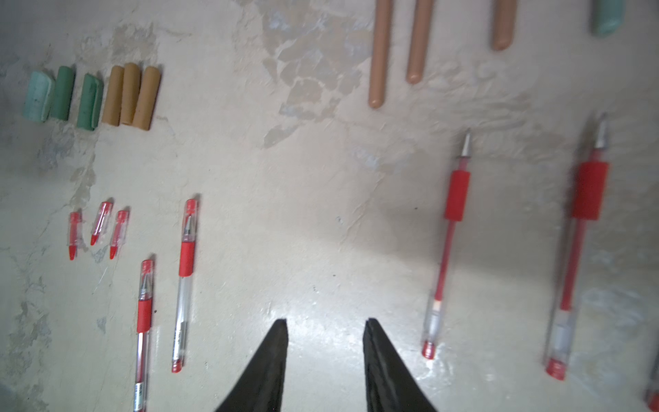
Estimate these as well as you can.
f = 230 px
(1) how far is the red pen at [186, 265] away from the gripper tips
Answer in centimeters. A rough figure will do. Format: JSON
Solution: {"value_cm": 17}
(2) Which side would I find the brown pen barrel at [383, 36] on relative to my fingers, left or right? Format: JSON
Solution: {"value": "right"}
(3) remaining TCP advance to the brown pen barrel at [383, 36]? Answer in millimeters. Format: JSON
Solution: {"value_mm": 130}
